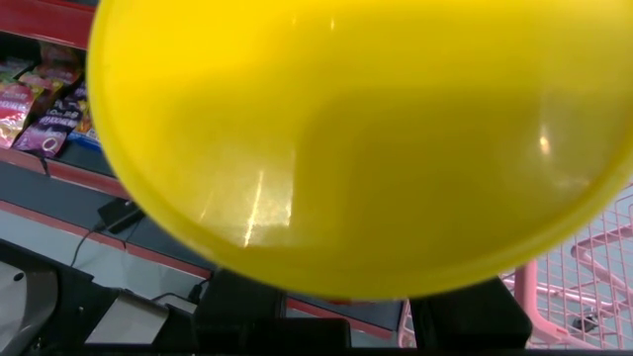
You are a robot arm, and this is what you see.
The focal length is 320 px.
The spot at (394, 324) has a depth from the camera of 91 centimeters.
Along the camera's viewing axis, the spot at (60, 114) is 78 centimeters out.
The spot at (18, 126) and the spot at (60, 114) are 9 centimeters apart.
